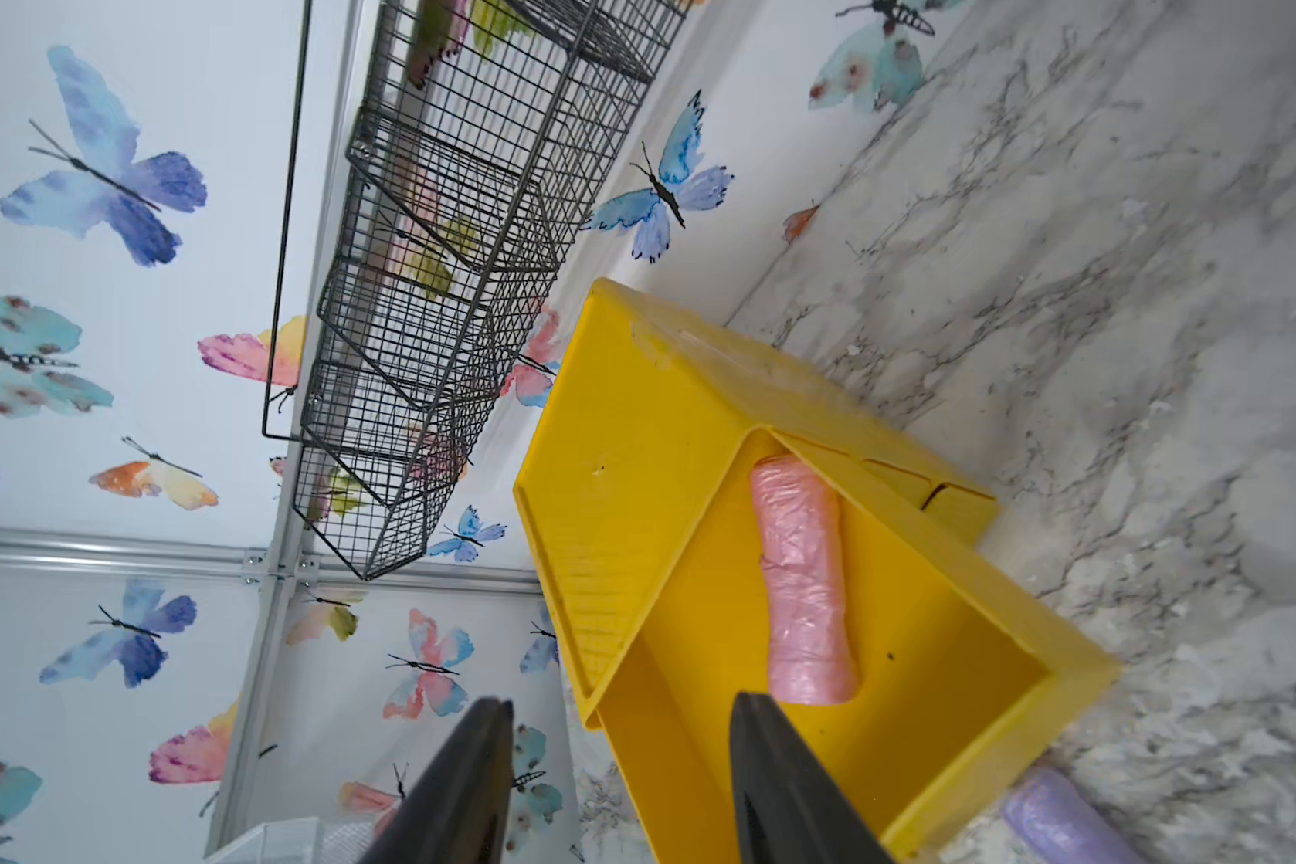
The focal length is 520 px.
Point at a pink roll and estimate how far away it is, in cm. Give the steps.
Pixel: (812, 672)
Edges: (766, 583), (843, 577)
Apparent size = √((843 - 766)² + (583 - 577)²) = 77 px
True size ≈ 3.3 cm
Distance = focal length × true size / apparent size = 520 × 3.3 / 77 = 22.3 cm
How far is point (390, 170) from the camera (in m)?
0.387
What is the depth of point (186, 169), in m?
0.383
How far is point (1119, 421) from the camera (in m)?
0.290
